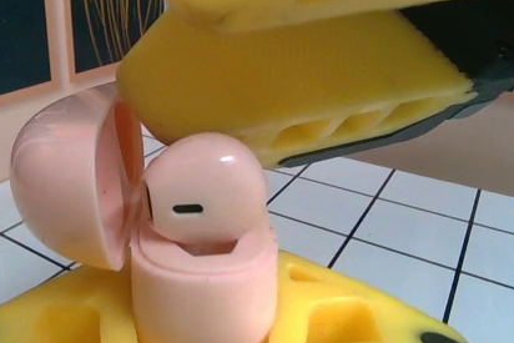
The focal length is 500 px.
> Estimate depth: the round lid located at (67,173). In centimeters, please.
7.2 cm
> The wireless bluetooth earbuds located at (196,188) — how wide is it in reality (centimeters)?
1.7 cm
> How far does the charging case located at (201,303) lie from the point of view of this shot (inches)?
2.6 in
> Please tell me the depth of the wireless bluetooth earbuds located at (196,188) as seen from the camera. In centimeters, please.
6.7 cm
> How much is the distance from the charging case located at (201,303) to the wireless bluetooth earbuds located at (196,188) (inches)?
0.6 in
